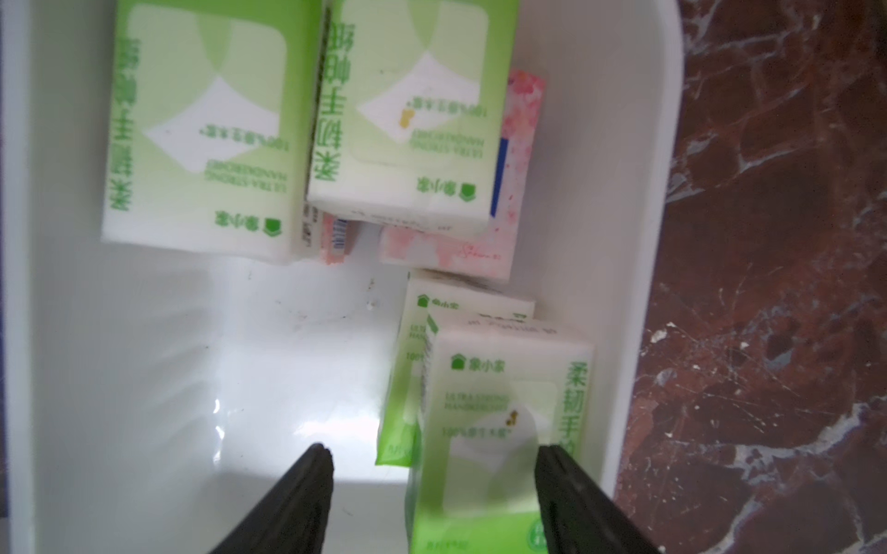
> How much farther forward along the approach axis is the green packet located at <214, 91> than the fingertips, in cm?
about 2.6 centimeters
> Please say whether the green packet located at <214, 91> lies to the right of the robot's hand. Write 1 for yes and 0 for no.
0
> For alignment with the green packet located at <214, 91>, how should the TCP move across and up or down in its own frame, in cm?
left: 5.6 centimeters, then up: 9.2 centimeters
